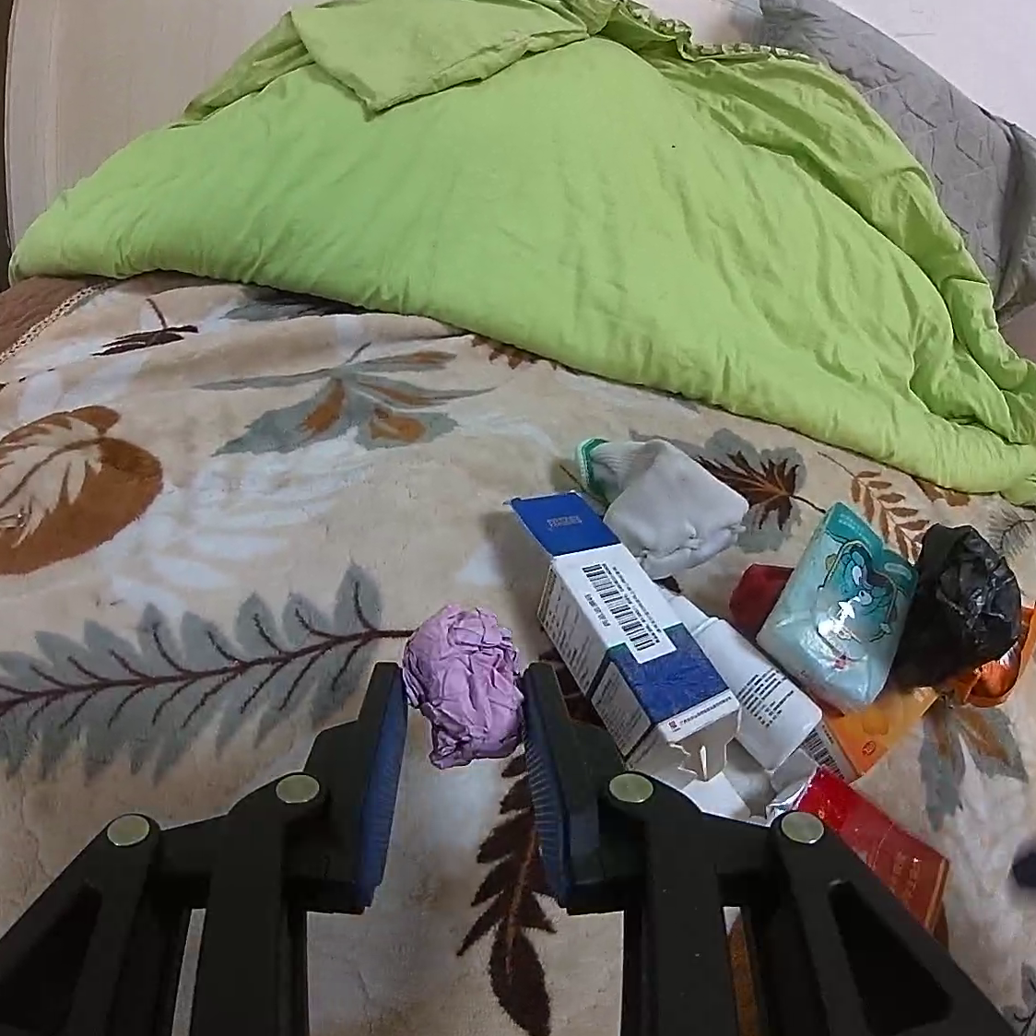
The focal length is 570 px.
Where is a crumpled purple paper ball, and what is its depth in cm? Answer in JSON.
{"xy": [468, 713], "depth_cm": 10.3}
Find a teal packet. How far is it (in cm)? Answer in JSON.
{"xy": [837, 621], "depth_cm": 17.3}
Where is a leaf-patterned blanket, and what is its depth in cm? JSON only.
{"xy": [146, 658], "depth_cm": 16.6}
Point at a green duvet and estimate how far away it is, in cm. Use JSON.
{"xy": [560, 197], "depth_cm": 38.4}
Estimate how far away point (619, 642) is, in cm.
16.8
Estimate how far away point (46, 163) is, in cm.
58.5
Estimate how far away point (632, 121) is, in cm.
40.6
